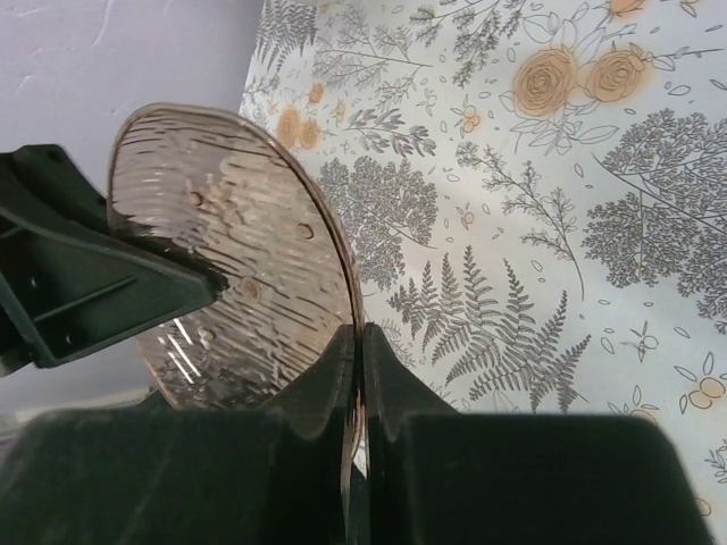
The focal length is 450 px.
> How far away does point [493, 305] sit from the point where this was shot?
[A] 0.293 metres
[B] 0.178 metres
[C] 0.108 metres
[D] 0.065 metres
A
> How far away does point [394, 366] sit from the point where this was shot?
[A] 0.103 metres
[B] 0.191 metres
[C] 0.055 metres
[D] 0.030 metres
A
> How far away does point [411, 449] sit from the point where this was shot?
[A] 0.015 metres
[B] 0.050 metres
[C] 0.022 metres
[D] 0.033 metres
D
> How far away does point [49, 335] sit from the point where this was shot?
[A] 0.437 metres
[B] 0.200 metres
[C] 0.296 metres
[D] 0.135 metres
B
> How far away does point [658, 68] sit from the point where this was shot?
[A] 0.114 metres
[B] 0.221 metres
B
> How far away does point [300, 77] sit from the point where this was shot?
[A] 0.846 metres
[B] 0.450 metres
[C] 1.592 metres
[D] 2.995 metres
B
